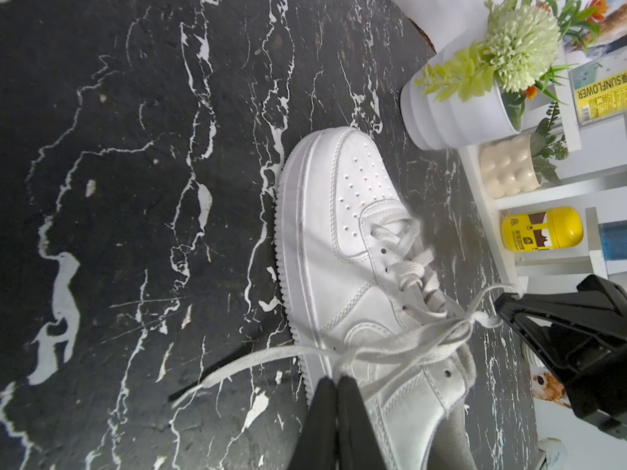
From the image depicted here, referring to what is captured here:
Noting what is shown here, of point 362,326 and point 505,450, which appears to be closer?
point 362,326

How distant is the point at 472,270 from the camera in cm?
45.3

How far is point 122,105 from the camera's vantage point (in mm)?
162

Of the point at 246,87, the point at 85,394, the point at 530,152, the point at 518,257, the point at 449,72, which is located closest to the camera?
the point at 85,394

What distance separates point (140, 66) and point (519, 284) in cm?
71.6

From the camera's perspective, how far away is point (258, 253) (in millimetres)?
202

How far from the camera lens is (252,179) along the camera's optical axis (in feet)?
0.679

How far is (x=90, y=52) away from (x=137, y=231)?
0.090 meters

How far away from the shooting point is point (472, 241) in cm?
46.9

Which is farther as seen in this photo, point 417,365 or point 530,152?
point 530,152

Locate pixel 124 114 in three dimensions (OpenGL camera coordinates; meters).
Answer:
(-0.102, 0.061, -0.162)

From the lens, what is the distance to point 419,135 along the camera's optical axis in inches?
13.96

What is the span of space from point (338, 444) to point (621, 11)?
70.8 centimetres

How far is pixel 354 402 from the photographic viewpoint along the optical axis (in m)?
0.078

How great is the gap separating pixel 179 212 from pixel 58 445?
0.363ft

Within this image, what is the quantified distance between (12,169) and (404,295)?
204mm

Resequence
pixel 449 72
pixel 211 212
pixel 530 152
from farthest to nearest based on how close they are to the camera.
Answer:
pixel 530 152
pixel 449 72
pixel 211 212

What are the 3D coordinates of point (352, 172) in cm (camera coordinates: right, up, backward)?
(2.9, 4.3, -20.1)

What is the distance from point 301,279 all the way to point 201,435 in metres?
0.099

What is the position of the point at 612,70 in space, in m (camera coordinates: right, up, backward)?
(0.421, 0.216, -0.352)

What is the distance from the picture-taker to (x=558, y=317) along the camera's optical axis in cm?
21.3

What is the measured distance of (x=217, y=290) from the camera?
0.181 m

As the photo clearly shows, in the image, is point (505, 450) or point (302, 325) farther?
point (505, 450)
